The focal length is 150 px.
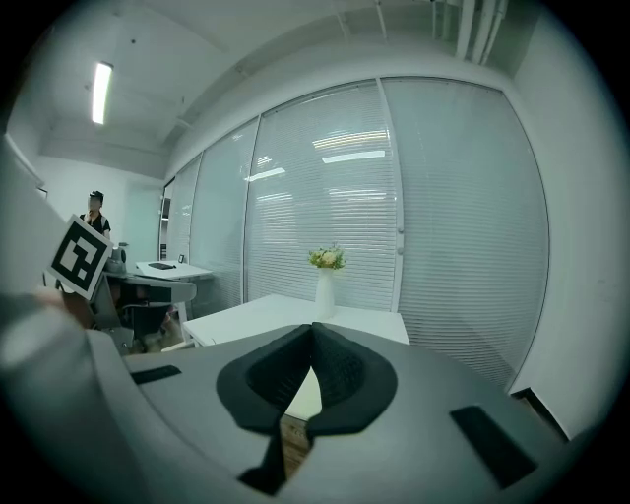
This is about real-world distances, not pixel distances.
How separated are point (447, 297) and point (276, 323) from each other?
0.820 metres

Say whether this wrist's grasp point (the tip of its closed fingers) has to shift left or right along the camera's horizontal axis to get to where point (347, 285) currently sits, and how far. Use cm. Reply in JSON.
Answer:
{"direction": "right", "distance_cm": 18.9}

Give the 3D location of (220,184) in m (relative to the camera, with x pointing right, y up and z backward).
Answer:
(-0.938, 0.652, -1.283)

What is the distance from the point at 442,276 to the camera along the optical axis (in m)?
0.590

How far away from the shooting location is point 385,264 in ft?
2.313

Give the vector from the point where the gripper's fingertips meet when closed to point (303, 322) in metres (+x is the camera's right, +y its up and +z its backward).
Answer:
(-0.037, -0.252, -0.475)

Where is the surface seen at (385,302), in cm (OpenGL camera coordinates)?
(36.6, -27.5, -69.9)

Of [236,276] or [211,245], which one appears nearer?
[236,276]

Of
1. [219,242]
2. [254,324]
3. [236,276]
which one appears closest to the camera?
[254,324]

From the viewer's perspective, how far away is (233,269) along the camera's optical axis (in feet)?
3.806

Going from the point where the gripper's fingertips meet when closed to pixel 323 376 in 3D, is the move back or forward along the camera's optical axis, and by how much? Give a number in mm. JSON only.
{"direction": "back", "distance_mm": 23}

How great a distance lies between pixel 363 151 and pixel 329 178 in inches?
10.33

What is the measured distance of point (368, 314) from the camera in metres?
0.661

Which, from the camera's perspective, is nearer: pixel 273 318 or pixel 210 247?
pixel 273 318

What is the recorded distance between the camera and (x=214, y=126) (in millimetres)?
1486

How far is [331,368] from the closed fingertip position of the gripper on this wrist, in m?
0.040

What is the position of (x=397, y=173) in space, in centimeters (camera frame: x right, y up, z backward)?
(43.6, 39.9, -67.5)

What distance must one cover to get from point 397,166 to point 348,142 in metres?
0.333

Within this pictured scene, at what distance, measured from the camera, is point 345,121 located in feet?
2.588

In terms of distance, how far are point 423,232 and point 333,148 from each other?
720 millimetres

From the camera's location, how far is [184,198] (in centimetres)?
170.3

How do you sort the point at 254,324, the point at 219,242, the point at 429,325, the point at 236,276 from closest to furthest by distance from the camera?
the point at 254,324 → the point at 429,325 → the point at 236,276 → the point at 219,242

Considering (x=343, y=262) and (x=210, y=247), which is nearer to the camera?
(x=343, y=262)

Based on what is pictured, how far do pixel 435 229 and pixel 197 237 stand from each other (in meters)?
2.124

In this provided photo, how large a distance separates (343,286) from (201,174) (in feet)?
6.892

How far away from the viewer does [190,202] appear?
1.591 m

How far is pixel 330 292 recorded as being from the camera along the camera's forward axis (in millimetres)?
644
